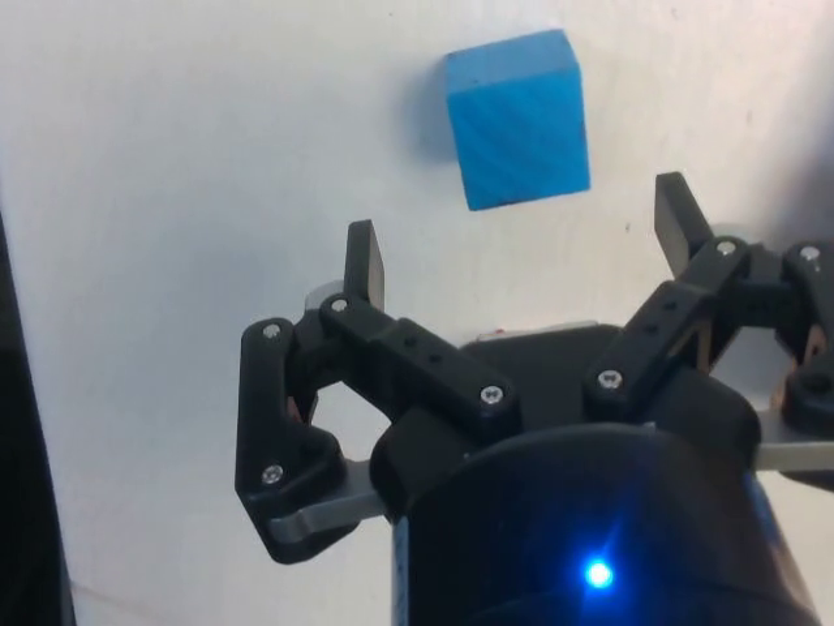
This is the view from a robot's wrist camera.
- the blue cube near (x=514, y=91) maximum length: 6.7cm
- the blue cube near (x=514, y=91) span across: 4.8cm
